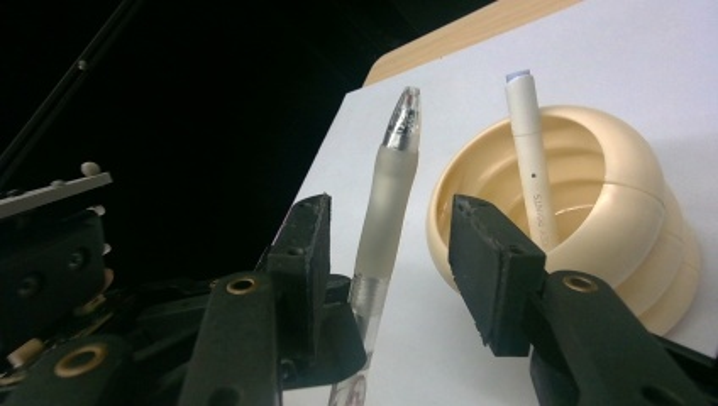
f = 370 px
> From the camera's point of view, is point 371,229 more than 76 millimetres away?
yes
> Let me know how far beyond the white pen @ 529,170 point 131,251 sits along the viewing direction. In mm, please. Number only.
917
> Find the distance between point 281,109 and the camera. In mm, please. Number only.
1369
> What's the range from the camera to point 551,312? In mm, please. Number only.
65
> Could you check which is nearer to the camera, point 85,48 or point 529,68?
point 529,68
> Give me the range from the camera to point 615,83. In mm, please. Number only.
258
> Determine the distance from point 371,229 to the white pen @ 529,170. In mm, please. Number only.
102
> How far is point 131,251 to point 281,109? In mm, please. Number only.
691
